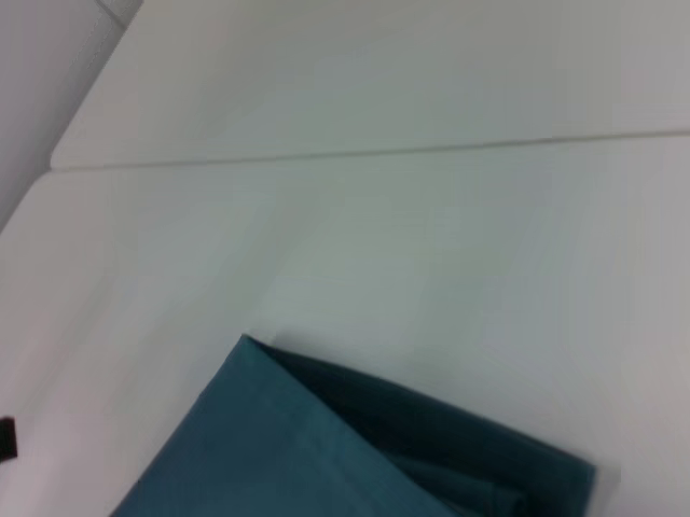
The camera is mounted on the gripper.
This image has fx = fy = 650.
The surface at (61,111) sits 778 millimeters from the camera.
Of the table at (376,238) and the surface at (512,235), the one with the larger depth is the table at (376,238).
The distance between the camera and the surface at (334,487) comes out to 310 millimeters.
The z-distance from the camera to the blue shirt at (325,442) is 327 millimeters.
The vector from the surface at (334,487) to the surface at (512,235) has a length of 158 millimeters.
